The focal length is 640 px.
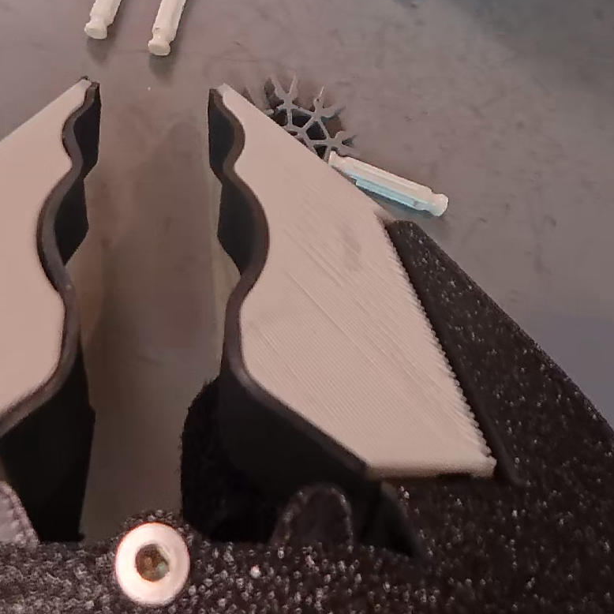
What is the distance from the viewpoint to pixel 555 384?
8.4 cm

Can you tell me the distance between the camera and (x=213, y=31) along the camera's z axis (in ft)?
0.533

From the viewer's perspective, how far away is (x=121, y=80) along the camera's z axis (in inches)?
6.00

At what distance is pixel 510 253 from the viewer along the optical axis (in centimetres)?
18.6

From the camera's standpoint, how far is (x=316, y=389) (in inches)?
3.03
